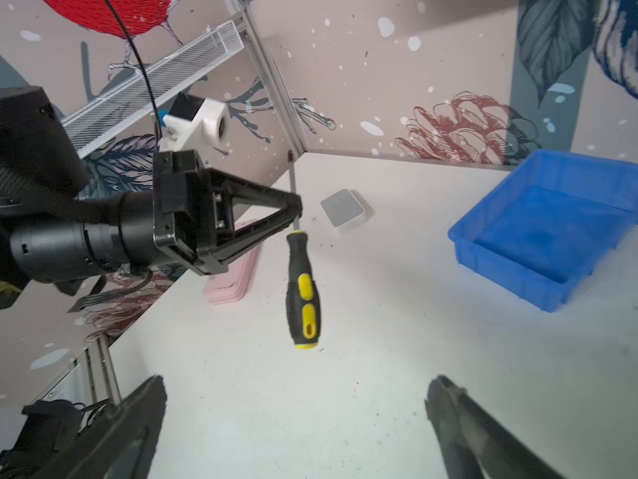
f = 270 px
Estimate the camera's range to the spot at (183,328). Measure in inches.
20.8 inches.

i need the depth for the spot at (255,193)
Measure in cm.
21.6 centimetres.

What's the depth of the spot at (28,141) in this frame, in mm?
138 millimetres.

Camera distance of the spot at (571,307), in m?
0.331 metres.

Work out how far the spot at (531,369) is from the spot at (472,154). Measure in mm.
394 millimetres.

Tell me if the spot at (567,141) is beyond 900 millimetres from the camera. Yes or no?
No.

